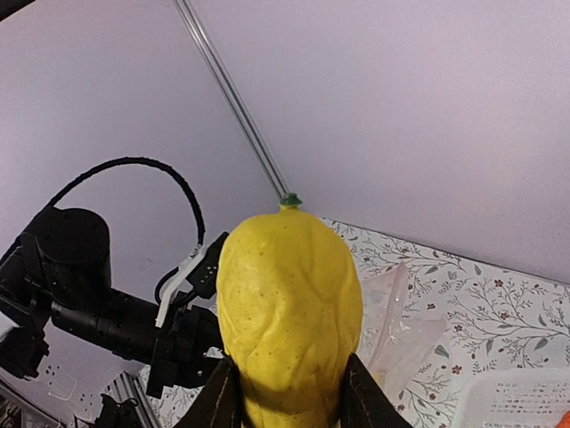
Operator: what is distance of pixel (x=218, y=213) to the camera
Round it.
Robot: Roughly 84 cm.
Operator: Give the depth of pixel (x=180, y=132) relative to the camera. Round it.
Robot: Pixel (x=180, y=132) sits about 74 cm away.
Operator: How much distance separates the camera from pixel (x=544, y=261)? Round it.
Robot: The depth is 42 cm.
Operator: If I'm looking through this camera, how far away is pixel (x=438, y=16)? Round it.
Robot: 33 cm.
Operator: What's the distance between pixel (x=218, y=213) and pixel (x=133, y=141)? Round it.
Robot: 31 cm
